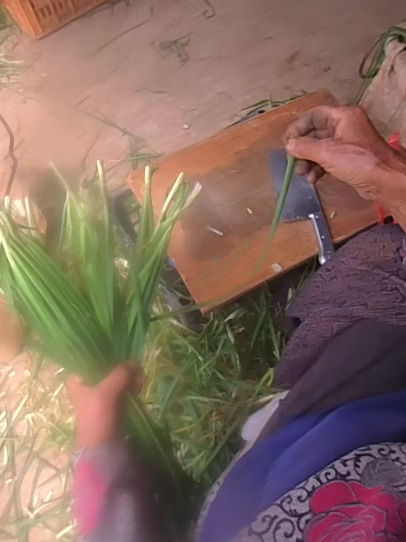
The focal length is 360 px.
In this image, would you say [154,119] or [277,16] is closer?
[154,119]

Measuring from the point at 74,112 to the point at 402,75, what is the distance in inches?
41.78

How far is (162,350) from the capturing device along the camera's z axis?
0.774 meters

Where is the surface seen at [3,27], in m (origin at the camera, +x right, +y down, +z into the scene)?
(-0.851, -1.038, 1.513)

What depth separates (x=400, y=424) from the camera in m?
0.326

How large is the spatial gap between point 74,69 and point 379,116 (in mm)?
1147

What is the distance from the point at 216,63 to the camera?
4.423ft

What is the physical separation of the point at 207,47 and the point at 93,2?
575 mm

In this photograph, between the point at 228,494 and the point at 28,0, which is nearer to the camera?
the point at 228,494

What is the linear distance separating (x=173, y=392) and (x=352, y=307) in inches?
17.52

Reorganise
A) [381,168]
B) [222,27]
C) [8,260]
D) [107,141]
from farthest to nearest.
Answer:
[222,27], [107,141], [8,260], [381,168]

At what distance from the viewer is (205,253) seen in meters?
0.686

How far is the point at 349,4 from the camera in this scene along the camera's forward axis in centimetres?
146.5

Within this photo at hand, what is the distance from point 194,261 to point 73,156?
0.772 meters

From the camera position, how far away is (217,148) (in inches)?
30.83

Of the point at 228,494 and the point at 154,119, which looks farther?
the point at 154,119

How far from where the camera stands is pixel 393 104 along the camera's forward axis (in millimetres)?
806

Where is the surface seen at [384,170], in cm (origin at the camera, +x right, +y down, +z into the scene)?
(16.9, -9.3, 32.9)

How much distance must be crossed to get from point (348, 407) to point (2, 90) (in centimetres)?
157.0

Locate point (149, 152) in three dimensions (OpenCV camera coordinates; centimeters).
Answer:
(-17.8, -39.8, 119.3)

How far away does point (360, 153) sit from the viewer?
1.104 ft

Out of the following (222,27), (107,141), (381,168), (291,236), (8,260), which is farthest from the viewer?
(222,27)

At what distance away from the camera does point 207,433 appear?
701 millimetres
